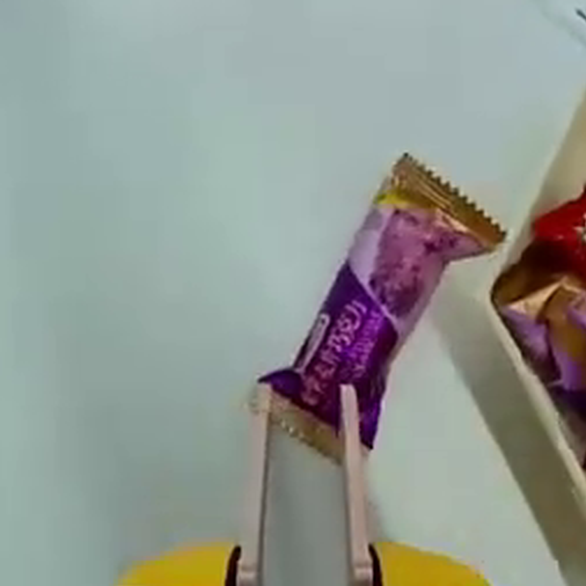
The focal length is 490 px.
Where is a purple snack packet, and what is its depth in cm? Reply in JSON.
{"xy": [425, 225], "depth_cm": 12.6}
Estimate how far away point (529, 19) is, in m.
0.22
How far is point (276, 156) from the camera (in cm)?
18.0
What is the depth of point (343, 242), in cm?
16.7
